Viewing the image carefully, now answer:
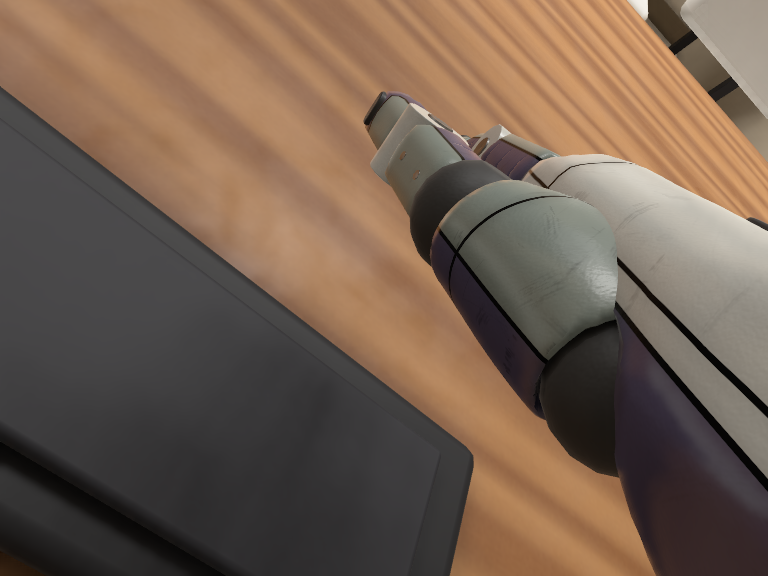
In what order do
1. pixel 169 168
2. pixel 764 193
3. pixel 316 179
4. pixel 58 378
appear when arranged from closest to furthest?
1. pixel 58 378
2. pixel 169 168
3. pixel 316 179
4. pixel 764 193

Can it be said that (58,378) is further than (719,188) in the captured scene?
No

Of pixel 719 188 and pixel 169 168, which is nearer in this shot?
pixel 169 168

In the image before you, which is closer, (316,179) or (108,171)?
(108,171)

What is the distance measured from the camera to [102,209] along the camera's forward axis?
0.684 feet

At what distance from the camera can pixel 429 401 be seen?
0.992 ft

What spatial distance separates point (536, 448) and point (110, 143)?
0.253 metres

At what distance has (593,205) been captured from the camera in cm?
10.0

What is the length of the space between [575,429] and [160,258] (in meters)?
0.169

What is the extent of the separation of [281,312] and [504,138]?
4.74 inches

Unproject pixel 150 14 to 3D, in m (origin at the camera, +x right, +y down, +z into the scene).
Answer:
(-0.111, -0.130, 0.300)

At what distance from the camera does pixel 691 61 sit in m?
3.873

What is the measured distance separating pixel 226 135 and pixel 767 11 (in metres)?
1.381

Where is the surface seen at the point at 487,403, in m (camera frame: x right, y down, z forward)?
(0.054, 0.060, 0.328)

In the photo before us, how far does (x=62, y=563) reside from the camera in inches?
6.62

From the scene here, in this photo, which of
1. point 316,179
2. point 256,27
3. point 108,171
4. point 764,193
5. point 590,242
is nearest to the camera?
point 590,242

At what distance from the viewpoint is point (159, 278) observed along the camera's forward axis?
211mm

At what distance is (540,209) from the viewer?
0.319 feet

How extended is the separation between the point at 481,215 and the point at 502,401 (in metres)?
0.249

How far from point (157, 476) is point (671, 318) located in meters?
0.157

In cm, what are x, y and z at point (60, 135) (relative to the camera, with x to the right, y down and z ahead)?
(-11.3, -5.3, 22.1)

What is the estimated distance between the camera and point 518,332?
0.089 meters

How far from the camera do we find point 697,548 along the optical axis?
0.199 feet
